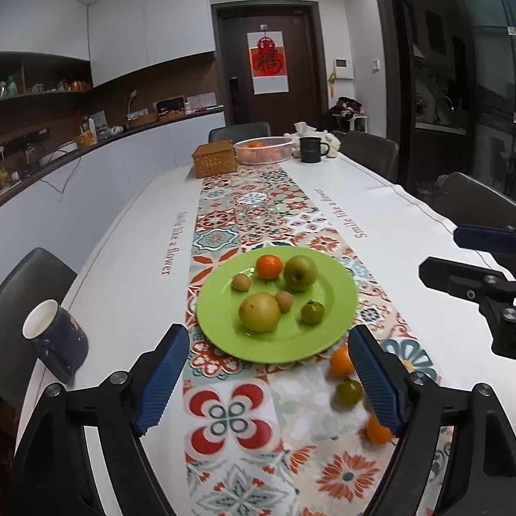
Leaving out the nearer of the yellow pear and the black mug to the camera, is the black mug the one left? yes
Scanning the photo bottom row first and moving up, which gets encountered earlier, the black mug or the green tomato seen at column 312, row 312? the green tomato
